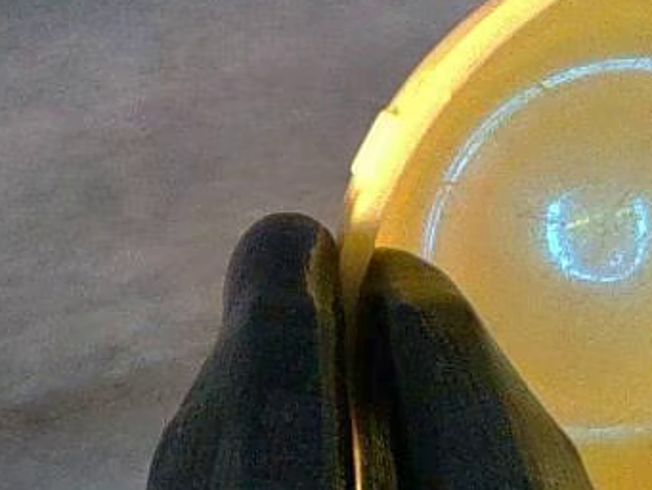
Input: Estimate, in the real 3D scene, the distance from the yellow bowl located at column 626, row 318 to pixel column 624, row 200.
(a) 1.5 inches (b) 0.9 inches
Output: b
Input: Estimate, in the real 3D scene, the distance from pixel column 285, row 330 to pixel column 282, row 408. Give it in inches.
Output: 0.4 inches
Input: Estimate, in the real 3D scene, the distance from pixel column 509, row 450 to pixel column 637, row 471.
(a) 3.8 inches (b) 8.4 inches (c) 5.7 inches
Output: a
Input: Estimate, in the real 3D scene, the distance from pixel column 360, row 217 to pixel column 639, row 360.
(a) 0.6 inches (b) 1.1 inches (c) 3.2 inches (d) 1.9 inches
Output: c
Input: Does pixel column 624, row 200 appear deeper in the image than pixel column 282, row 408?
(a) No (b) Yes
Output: b
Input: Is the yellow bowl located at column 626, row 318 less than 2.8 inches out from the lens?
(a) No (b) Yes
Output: a
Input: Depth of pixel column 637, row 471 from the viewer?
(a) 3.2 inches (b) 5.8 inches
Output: b
